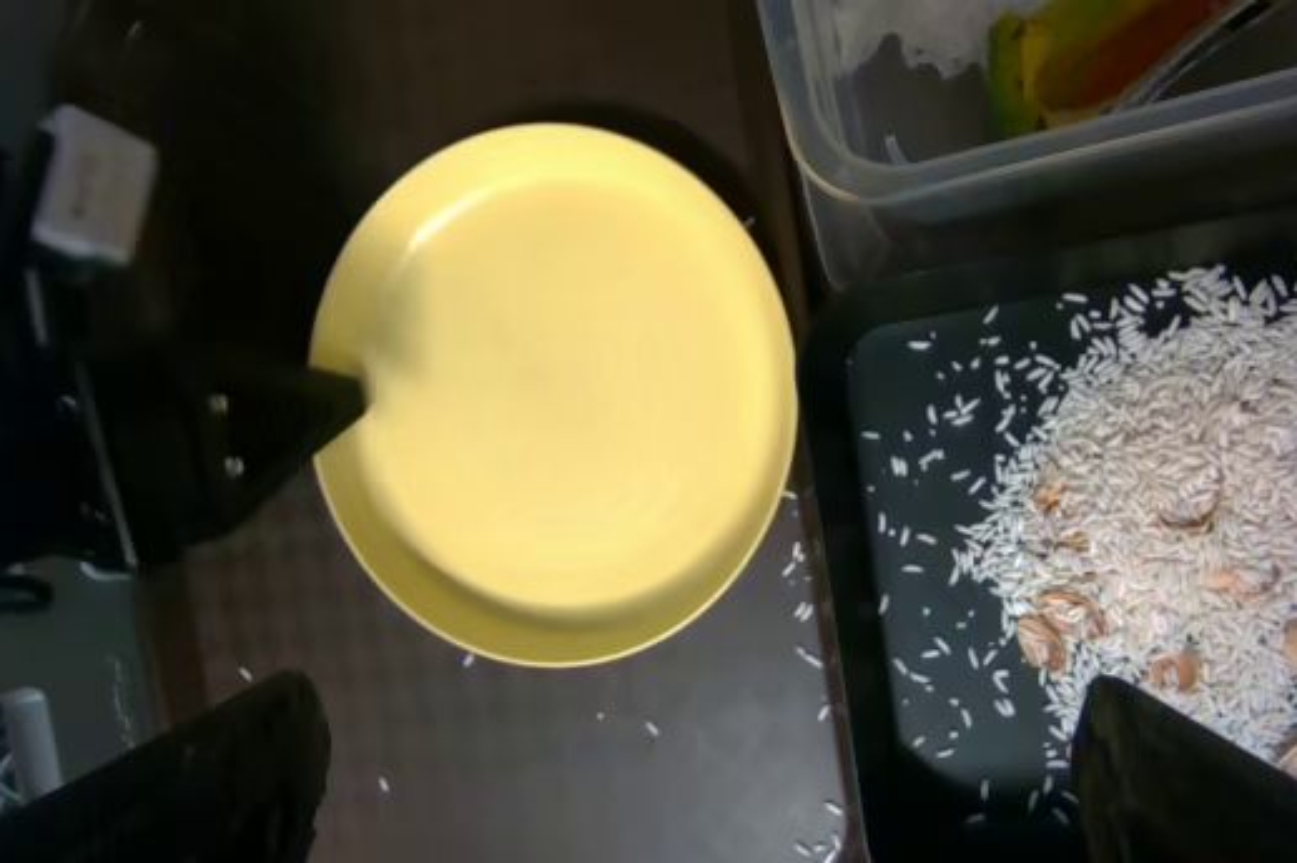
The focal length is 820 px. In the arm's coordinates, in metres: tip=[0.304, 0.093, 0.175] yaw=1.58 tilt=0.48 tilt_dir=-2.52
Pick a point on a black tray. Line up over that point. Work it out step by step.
Black tray: pixel (874, 385)
Spot straight below the gripper: (851, 534)
Gap right in the image ≈ 0.007 m
Gap up in the image ≈ 0.049 m
Image right, in the arm's axes = (cos(yaw), sin(yaw)) = (cos(1.58), sin(1.58)) = (-0.009, 1.000)
Image up, in the arm's axes = (-sin(yaw), cos(yaw)) = (-1.000, -0.009)
Move = gap right × image right + gap up × image up = 0.007 × (-0.009, 1.000) + 0.049 × (-1.000, -0.009) = (-0.049, 0.007) m
Goal = tip + move = (0.304, 0.093) + (-0.049, 0.007) = (0.255, 0.100) m
Distance to move = √((-0.049)² + 0.007²) = 0.049 m
Lined up to begin with (within 0.02 m)? 0.049 ≥ 0.02, so no
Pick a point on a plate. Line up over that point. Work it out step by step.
Plate: pixel (555, 317)
Spot straight below the gripper: (851, 534)
Gap right in the image ≈ -0.104 m
Gap up in the image ≈ 0.074 m
Image right, in the arm's axes = (cos(yaw), sin(yaw)) = (cos(1.58), sin(1.58)) = (-0.009, 1.000)
Image up, in the arm's axes = (-sin(yaw), cos(yaw)) = (-1.000, -0.009)
Move = gap right × image right + gap up × image up = -0.104 × (-0.009, 1.000) + 0.074 × (-1.000, -0.009) = (-0.073, -0.105) m
Goal = tip + move = (0.304, 0.093) + (-0.073, -0.105) = (0.231, -0.012) m
Distance to move = √((-0.073)² + (-0.105)²) = 0.128 m
Lined up to begin with (within 0.02 m)? 0.128 ≥ 0.02, so no
